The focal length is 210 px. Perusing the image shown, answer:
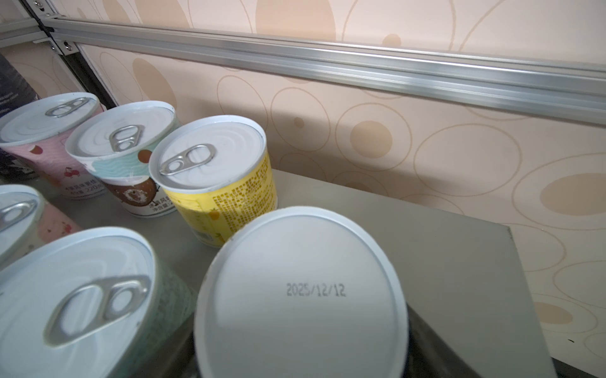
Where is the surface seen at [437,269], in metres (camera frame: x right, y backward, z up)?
(0.092, -0.145, -0.053)

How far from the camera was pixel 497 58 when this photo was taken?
175 millimetres

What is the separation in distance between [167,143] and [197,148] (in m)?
0.02

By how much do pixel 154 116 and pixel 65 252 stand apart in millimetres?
114

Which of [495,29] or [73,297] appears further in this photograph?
[495,29]

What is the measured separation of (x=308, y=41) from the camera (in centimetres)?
23.4

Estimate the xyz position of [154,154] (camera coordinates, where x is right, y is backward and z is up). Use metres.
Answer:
(-0.097, -0.137, 0.019)

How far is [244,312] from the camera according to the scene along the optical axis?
74mm

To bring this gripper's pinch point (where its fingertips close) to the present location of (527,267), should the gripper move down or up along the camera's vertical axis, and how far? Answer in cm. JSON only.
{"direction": "down", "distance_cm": 6.1}

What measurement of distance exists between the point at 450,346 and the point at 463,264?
0.05 metres

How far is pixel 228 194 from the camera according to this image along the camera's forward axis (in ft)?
0.41

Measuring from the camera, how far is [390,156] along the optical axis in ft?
0.98

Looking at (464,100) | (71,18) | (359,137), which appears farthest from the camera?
(71,18)

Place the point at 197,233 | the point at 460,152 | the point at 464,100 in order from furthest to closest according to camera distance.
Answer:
the point at 460,152 > the point at 464,100 > the point at 197,233

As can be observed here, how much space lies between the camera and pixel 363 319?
72mm

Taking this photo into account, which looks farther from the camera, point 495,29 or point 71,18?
point 71,18

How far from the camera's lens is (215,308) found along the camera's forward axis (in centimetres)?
7.4

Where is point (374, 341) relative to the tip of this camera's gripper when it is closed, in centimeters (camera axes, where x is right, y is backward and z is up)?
(2.4, 2.6, 0.3)

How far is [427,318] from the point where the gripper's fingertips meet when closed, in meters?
0.09

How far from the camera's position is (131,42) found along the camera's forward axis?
33.9 cm

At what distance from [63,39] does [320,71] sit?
0.57 m

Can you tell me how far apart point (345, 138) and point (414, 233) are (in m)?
0.18

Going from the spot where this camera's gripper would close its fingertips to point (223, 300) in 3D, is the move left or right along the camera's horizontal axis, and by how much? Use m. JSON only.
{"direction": "left", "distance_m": 0.027}

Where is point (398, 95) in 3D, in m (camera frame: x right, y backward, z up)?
(0.109, -0.242, 0.098)

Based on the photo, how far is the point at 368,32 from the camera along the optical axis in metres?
0.21

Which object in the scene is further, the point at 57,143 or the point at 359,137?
the point at 359,137

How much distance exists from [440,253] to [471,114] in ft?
0.51
